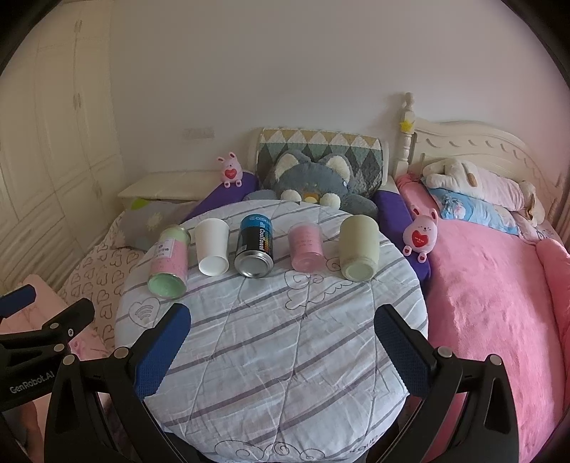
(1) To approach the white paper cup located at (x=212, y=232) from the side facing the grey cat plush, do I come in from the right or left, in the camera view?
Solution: Right
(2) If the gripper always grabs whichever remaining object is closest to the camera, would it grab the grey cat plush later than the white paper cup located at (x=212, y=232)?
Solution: Yes
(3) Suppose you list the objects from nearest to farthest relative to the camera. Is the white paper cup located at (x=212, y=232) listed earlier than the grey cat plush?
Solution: Yes
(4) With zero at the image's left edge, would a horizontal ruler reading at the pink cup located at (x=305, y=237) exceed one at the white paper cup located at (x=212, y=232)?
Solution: Yes
